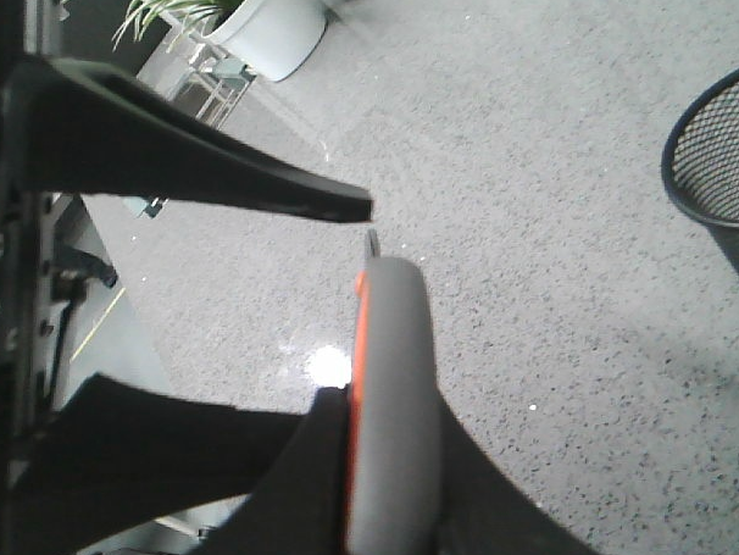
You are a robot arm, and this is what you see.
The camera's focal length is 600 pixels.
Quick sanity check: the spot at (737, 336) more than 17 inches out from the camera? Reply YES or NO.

NO.

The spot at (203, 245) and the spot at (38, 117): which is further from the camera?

The spot at (203, 245).

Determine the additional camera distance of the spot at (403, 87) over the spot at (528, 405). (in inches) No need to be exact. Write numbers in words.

Thirteen inches.

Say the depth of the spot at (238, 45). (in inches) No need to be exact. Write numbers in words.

Thirty-eight inches.

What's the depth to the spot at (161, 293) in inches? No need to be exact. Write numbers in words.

Thirty-five inches.

